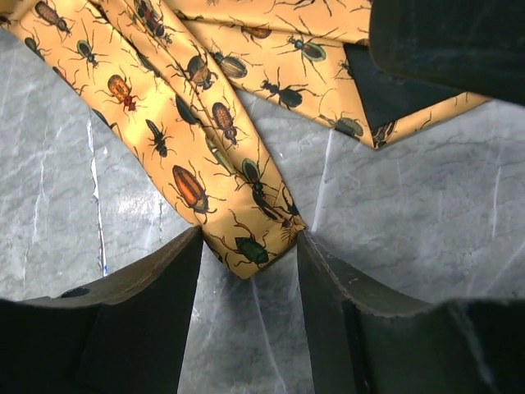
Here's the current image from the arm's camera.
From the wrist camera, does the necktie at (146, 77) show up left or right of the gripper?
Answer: Left
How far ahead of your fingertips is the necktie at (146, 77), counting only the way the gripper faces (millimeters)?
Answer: 68mm
